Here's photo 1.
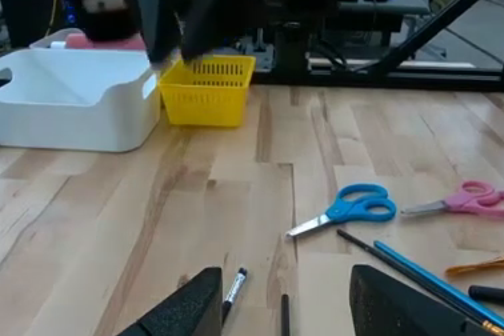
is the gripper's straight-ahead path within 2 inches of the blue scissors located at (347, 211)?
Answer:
No.
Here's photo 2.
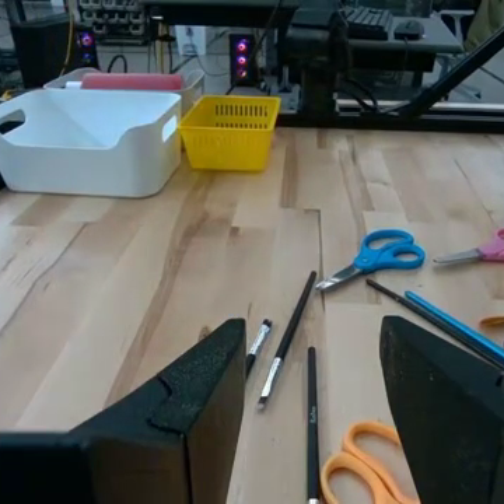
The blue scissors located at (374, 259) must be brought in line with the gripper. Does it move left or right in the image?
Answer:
Left.
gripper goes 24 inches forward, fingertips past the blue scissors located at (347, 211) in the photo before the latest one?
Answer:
Yes.
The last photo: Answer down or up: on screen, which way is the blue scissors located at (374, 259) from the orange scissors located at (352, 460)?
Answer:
Up.
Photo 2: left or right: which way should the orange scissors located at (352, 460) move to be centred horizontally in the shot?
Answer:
Left.
